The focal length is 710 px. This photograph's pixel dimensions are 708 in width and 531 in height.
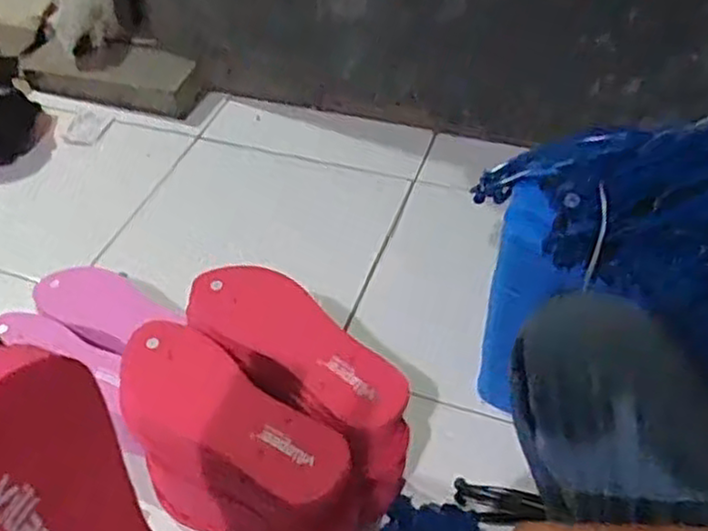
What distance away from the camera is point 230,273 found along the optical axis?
2.357ft

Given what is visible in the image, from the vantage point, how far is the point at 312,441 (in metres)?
0.596

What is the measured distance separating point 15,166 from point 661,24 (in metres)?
1.002

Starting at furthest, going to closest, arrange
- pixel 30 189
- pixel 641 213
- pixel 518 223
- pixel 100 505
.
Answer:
pixel 30 189
pixel 518 223
pixel 641 213
pixel 100 505

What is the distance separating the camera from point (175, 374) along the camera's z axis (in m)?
0.645

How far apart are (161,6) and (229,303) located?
0.706 m

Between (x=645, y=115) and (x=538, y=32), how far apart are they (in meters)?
0.209

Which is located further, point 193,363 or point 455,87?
point 455,87

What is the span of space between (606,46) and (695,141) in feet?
1.336

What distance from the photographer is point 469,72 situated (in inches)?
45.95

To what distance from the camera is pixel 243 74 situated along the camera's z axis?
1.245 metres

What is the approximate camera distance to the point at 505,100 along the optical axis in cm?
118.1

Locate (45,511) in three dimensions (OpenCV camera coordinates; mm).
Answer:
(-86, 69, 191)

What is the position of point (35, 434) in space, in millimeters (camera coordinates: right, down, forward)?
(-84, 45, 181)

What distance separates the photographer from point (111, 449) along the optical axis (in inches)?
8.41

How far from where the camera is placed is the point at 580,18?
39.48 inches

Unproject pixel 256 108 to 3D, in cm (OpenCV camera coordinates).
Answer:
(-17.4, -27.8, 125.4)

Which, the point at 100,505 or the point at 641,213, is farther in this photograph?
the point at 641,213

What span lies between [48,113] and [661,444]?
116.2 cm

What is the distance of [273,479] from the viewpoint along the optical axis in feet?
1.896

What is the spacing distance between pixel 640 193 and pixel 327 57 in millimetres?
675

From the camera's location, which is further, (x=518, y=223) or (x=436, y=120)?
(x=436, y=120)

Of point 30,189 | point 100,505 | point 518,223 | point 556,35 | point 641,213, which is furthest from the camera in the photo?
point 30,189
